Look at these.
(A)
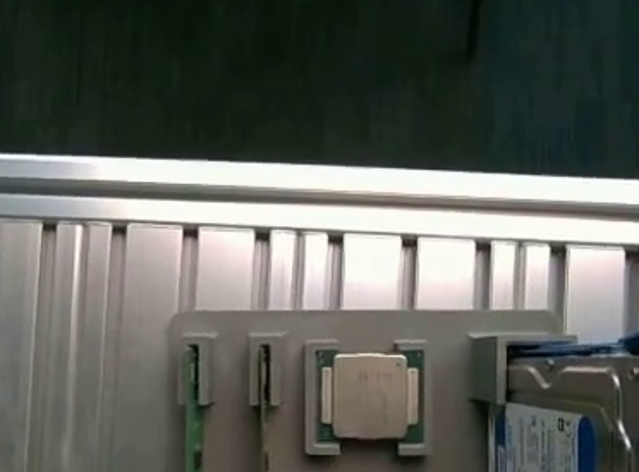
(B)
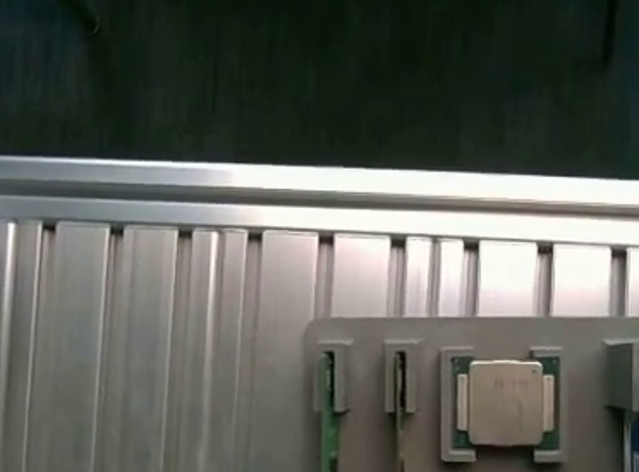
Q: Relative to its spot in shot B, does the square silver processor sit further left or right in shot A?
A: Left.
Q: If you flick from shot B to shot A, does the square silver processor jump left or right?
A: Left.
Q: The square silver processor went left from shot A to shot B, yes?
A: No.
